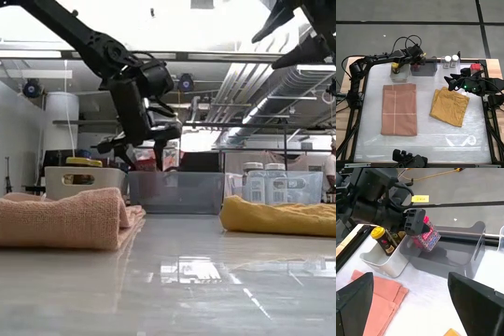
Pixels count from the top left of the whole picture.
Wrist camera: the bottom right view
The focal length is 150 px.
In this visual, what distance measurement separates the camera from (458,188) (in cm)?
233.1

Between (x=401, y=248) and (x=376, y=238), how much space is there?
0.339 ft

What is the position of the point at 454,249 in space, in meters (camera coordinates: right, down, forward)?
(0.098, -0.007, 0.461)

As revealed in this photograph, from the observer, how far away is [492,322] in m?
0.068

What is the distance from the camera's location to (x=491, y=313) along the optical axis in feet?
0.225

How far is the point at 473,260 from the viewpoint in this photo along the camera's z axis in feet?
1.125

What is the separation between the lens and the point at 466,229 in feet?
1.470

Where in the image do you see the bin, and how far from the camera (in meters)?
(444, 257), 0.455 meters

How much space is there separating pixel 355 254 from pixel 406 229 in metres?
0.420

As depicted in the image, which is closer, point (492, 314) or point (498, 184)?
point (492, 314)

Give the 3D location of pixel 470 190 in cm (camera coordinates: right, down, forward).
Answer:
(67.4, -84.0, 217.8)

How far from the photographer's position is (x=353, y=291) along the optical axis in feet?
0.223

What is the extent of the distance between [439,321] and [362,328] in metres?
0.298

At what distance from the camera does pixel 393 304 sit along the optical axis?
39.5 cm

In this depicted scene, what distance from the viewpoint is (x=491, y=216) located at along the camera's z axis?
1699 mm

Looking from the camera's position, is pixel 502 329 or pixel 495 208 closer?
pixel 502 329

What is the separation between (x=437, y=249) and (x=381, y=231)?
7.30 inches

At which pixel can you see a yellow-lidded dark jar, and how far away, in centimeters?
(383, 240), 48.8 centimeters

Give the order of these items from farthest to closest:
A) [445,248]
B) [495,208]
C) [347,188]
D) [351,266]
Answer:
[495,208], [351,266], [445,248], [347,188]
